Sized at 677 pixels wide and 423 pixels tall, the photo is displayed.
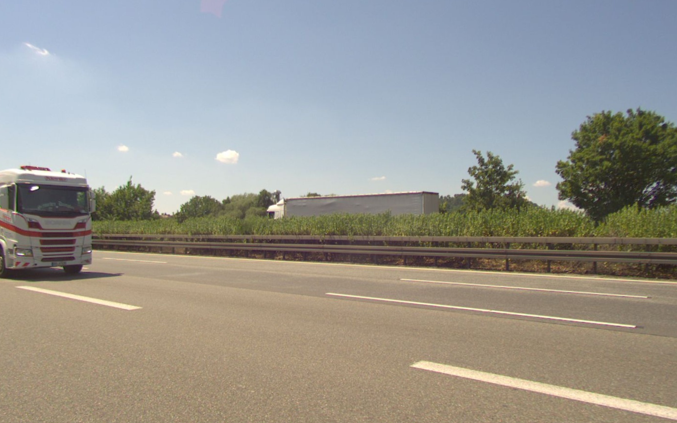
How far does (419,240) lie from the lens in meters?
18.9

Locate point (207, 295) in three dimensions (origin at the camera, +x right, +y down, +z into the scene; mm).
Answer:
(-3117, 1948, 11434)

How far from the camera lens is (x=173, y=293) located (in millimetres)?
11661

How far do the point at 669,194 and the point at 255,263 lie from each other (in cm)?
2914

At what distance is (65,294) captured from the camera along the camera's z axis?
38.7 ft

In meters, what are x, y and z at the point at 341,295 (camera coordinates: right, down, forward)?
(0.06, 1.89, 11.35)

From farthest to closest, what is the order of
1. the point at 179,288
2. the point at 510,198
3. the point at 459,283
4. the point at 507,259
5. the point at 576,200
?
the point at 510,198
the point at 576,200
the point at 507,259
the point at 459,283
the point at 179,288

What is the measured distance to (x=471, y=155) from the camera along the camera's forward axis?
4258 centimetres

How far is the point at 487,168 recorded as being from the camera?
139ft

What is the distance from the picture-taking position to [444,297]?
11098 millimetres

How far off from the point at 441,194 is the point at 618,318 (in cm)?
2685

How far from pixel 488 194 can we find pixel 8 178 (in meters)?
35.5

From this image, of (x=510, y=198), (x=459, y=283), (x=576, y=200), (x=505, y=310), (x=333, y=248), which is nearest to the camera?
(x=505, y=310)

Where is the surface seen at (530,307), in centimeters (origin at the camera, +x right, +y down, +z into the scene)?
(368, 179, 958)

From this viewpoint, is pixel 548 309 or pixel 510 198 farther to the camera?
pixel 510 198

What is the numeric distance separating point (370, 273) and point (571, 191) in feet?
84.2

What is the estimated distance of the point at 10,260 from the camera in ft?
52.7

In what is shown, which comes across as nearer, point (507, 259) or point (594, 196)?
point (507, 259)

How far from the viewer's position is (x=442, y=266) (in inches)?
747

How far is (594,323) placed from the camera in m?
8.02

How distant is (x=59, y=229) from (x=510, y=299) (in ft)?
51.1

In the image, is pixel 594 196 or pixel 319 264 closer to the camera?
pixel 319 264

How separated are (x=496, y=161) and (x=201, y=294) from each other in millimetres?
33648
